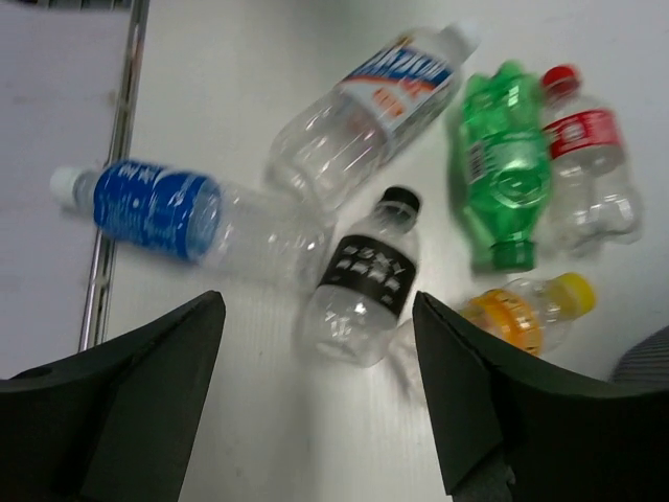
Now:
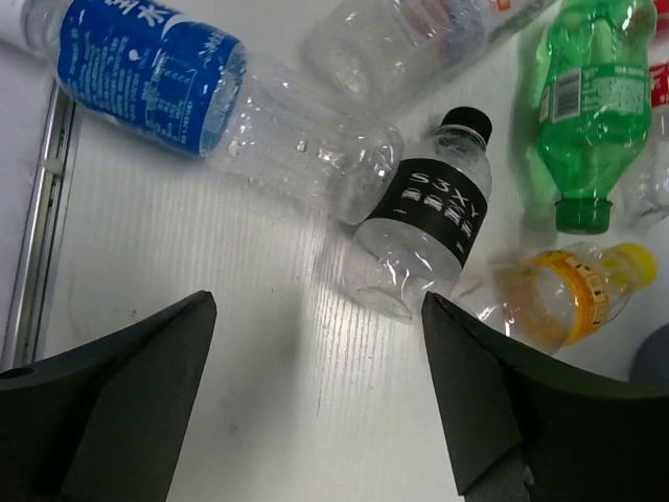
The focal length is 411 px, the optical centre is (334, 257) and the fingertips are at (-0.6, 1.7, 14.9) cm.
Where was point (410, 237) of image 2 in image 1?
[347, 297]
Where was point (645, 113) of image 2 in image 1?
[541, 165]
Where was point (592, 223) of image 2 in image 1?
[517, 261]
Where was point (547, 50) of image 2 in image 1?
[466, 125]
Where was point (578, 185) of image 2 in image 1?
[506, 230]
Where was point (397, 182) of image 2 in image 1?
[335, 256]
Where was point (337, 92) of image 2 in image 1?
[290, 197]
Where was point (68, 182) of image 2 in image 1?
[110, 291]
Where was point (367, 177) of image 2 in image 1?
[313, 256]
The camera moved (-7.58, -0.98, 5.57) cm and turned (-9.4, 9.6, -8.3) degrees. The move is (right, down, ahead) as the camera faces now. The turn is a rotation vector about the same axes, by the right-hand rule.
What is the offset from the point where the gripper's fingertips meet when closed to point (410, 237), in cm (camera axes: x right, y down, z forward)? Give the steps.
Match in image 1: (347, 297)
Lens distortion: small
With the camera's turn undone = (347, 297) rotated by (9.4, -9.6, 8.3) degrees = (277, 226)
Parallax in x = 277 - 410 = -133 px
Pixels from centre = 277 - 334 = -57 px
Depth = (focal length * move right - pixels from centre * move ahead) / parallax = (411 * (-7.58) - (-57) * 5.57) / (-133) = (-3115.38 - (-317.49)) / (-133) = -2797.89 / (-133) = 21.0 cm
Right of the camera = (x - centre x) * depth / focal length = (410 - 334) * 21.0 / 411 = 3.9 cm
Down from the camera = (y - centre y) * depth / focal length = (237 - 257) * 21.0 / 411 = -1.0 cm
From the fingertips = (right, down, depth) - fingertips = (3.9, -1.0, 21.0) - (-0.6, 1.7, 14.9) = (4.5, -2.7, 6.1) cm
Would the fingertips close on that exact spot? no
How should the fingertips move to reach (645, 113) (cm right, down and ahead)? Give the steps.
Match in image 1: (541, 165)
Lens distortion: small
With the camera's turn undone = (541, 165) rotated by (9.4, -9.6, 8.3) degrees = (483, 126)
Parallax in x = 483 - 645 = -162 px
Pixels from centre = 483 - 334 = 149 px
Depth = (focal length * move right - pixels from centre * move ahead) / parallax = (411 * (-7.58) - 149 * 5.57) / (-162) = (-3115.38 - 829.93) / (-162) = -3945.31 / (-162) = 24.4 cm
Right of the camera: about 18.7 cm
Down from the camera: about -8.7 cm
From the fingertips = (right, down, depth) - fingertips = (18.7, -8.7, 24.4) - (-0.6, 1.7, 14.9) = (19.3, -10.4, 9.5) cm
Would the fingertips close on that exact spot? no
